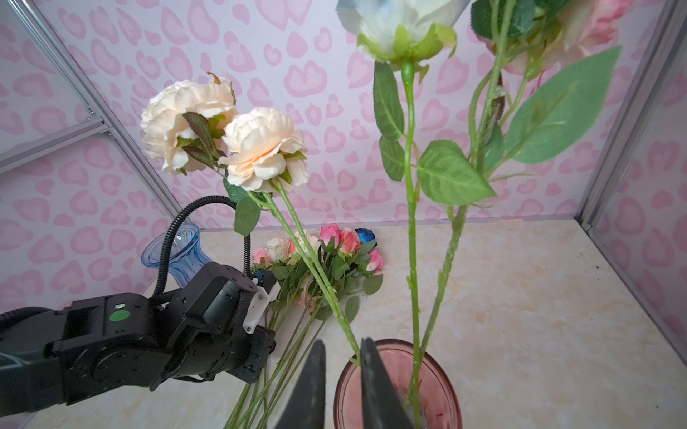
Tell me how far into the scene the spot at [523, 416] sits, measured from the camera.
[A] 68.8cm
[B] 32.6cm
[B] 32.6cm
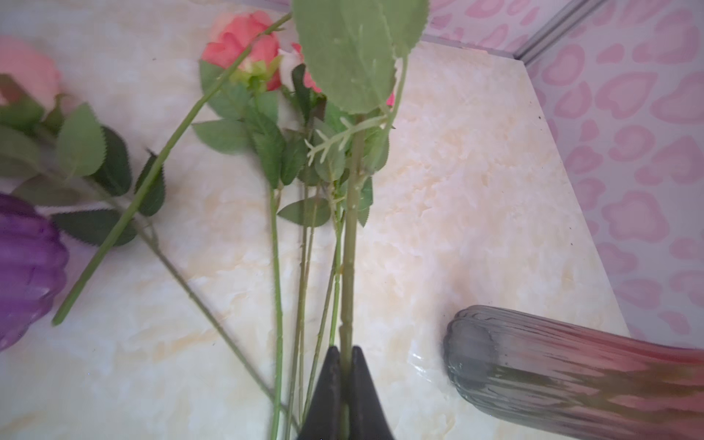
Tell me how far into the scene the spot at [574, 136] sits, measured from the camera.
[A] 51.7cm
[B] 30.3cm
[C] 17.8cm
[A] 51.7cm
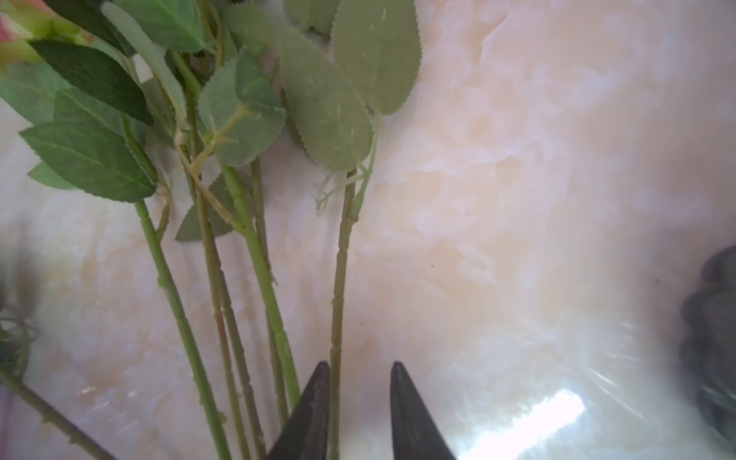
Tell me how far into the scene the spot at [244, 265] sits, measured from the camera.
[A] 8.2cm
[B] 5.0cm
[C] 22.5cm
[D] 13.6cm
[D] 13.6cm
